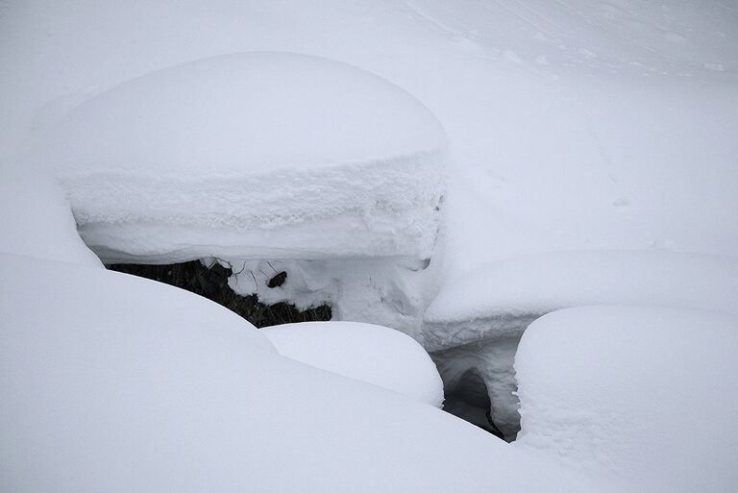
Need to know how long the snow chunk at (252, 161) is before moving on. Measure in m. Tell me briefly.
In real life, the snow chunk at (252, 161) is about 2.00 metres long.

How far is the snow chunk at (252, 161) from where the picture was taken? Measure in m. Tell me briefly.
From the lens, the snow chunk at (252, 161) is about 4.14 metres away.

